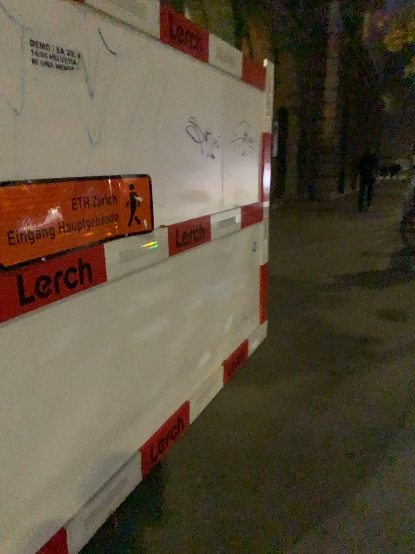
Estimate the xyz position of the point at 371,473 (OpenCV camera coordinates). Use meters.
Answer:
(0.78, 0.96, 2.16)

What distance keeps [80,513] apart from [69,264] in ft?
2.59

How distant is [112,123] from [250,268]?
193 cm

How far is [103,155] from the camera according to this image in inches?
67.6

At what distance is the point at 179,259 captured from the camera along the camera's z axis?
238 cm

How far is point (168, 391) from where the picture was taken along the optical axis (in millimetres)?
2342

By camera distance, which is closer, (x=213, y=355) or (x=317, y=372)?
(x=213, y=355)

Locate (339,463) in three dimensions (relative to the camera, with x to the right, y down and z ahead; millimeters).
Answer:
(648, 937, 2232)

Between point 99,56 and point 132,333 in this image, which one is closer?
point 99,56

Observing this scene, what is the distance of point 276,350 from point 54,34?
274 centimetres

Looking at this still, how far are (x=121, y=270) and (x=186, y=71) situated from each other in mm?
1074

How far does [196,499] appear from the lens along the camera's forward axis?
78.1 inches

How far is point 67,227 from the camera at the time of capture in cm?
153

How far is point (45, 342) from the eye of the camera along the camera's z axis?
151cm

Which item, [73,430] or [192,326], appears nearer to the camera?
[73,430]

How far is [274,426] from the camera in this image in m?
2.55

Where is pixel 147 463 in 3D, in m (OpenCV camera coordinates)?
(-0.28, 0.90, 2.15)

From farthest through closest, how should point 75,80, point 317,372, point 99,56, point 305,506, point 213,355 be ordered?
point 317,372 > point 213,355 > point 305,506 > point 99,56 > point 75,80

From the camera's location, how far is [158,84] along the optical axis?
6.59 feet

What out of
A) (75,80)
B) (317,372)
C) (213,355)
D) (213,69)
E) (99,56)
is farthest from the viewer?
(317,372)

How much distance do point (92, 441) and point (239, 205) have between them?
1882 millimetres

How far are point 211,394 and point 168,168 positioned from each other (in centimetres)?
141

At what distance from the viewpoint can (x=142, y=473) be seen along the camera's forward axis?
7.00 feet
